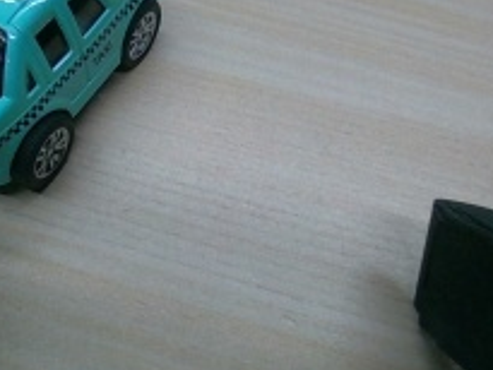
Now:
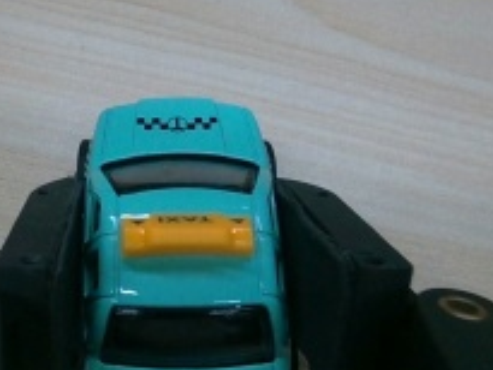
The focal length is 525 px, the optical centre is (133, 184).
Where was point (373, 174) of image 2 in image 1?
[208, 31]
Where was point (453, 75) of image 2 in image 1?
out of view
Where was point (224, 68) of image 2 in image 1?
out of view
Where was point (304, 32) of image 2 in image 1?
out of view
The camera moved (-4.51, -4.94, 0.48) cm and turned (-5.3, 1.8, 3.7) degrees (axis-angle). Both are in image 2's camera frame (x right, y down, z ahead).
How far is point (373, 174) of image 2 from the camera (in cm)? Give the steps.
In image 1: (208, 31)
Lens distortion: small
Corrected for the turn = (208, 31) rotated by (5.3, -1.8, -3.7) degrees = (182, -27)
Parallax in y = -27 - 174 = -201 px
Pixels from centre = -27 - 184 = -211 px
Depth = (focal length · move down - pixels from centre · move ahead) / parallax = (525 · (-4.94) - (-211) · 0.48) / (-201) = (-2593.5 - (-101.28)) / (-201) = -2492.22 / (-201) = 12.4 cm
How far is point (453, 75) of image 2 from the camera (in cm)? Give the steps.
In image 1: out of view, so can't triangulate
Estimated depth ≈ 13.4 cm
